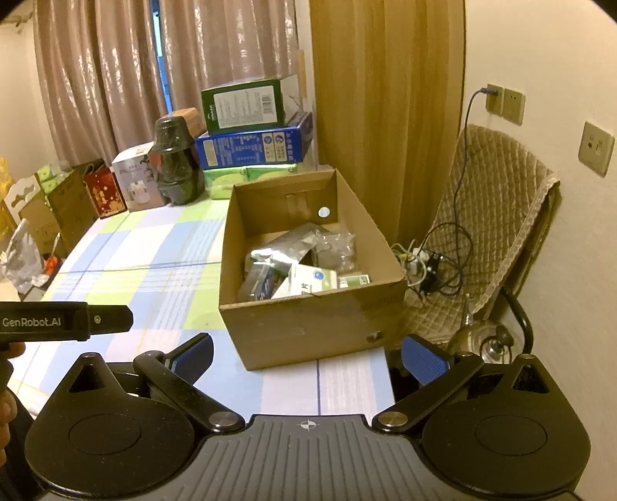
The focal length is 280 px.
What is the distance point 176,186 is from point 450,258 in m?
0.86

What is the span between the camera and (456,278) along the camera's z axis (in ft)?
2.72

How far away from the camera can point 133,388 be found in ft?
0.24

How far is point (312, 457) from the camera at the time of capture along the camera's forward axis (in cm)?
4.6

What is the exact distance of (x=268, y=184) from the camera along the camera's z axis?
0.55m

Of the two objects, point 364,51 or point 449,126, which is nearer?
point 364,51

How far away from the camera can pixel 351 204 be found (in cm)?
49.9

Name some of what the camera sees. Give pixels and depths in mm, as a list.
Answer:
- checked tablecloth [154,270]: 565 mm
- open cardboard box [301,328]: 331 mm
- kettle [482,339]: 536 mm
- quilted chair [494,231]: 638 mm
- white medicine box [309,283]: 418 mm
- silver foil pouch [282,249]: 489 mm

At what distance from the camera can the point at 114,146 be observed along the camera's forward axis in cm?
145.8

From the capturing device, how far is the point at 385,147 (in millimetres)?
870

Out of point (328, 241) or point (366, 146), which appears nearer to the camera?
point (328, 241)

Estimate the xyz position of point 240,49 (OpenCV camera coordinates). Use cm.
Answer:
(-37.0, -120.2, 122.8)

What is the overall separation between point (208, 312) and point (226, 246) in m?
0.14

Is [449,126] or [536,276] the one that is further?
[449,126]

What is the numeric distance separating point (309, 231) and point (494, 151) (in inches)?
21.85

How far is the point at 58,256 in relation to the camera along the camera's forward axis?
41.44 inches

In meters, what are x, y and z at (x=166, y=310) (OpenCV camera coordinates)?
(-0.254, 0.079, 0.476)

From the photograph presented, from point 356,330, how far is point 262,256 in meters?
0.21
